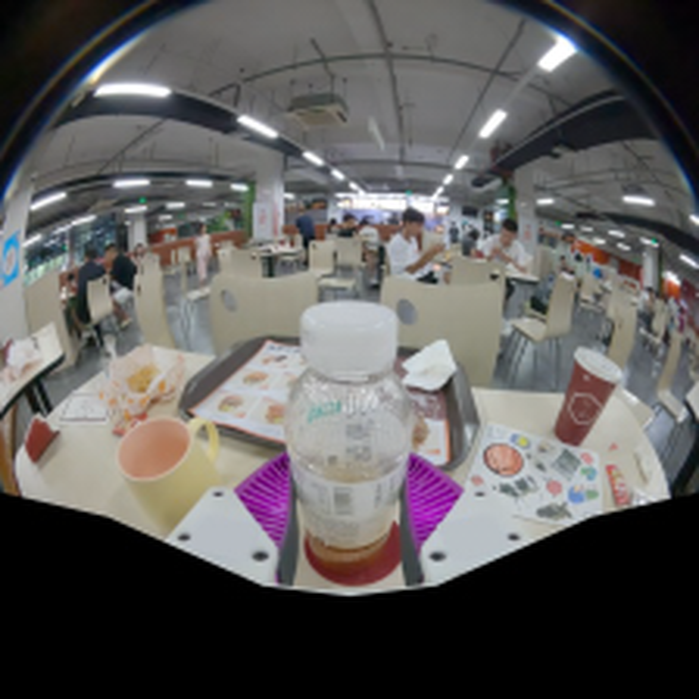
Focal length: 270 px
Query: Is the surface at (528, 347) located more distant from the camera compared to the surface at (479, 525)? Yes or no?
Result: Yes
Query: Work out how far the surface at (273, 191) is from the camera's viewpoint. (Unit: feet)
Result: 20.2
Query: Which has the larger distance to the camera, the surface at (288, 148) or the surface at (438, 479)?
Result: surface at (288, 148)
